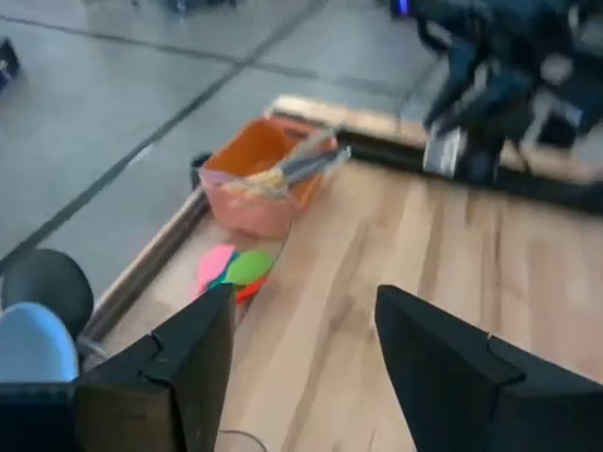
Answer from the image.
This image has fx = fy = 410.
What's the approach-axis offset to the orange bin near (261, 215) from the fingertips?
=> 16.2 inches
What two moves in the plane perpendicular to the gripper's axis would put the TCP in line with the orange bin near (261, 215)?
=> left by 0.9 inches, down by 4.3 inches
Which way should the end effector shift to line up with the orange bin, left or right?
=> left
